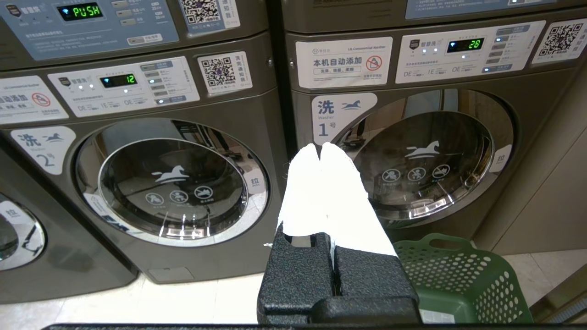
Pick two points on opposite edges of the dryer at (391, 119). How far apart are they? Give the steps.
Physical size ≈ 65.0 cm
Edges: (296, 120), (546, 118)
Apparent size = √((546 − 296)² + (120 − 118)²) = 250 px
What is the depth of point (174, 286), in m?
1.265
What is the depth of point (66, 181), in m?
0.808
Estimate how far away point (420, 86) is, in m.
0.651
